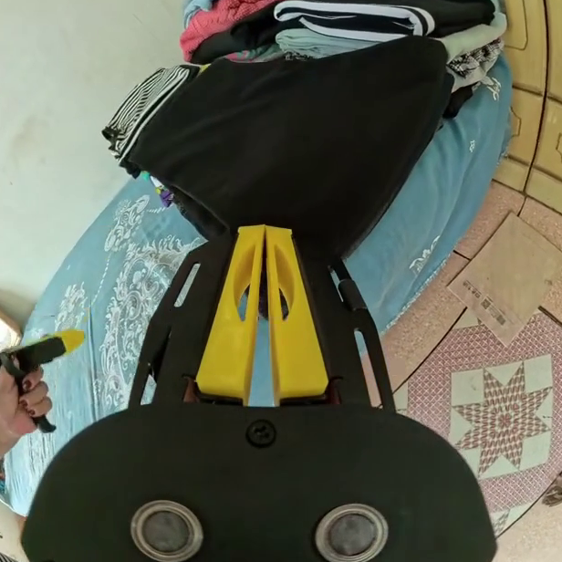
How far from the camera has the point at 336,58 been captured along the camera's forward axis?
242mm

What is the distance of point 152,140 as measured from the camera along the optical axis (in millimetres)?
331

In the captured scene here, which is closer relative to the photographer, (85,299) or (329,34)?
(329,34)

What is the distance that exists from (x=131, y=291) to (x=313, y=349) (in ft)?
2.283

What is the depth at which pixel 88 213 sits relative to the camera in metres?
0.999

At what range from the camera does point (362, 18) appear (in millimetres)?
237

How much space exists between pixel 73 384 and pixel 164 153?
73.7cm

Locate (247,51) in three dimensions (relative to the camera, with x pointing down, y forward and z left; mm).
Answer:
(-612, 507, 82)

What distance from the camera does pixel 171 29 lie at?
0.666 metres

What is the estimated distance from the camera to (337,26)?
0.266 m

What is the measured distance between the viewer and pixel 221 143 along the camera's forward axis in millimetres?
289

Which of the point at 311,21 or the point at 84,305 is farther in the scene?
the point at 84,305

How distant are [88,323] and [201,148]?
2.348 ft

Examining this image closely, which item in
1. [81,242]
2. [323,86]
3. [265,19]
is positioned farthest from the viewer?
[81,242]

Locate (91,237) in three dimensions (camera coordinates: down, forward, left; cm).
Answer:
(-16.2, 93.6, 83.9)

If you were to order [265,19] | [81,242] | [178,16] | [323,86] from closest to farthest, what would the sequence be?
[323,86] → [265,19] → [178,16] → [81,242]

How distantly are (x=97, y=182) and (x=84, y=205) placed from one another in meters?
0.135

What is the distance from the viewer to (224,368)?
68mm

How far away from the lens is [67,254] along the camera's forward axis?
1.026 m

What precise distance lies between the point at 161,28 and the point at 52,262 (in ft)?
4.137

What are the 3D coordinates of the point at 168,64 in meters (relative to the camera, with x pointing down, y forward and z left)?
(-0.908, 0.766, 0.480)

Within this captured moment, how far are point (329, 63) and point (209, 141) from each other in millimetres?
192

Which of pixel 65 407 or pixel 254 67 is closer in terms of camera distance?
pixel 254 67
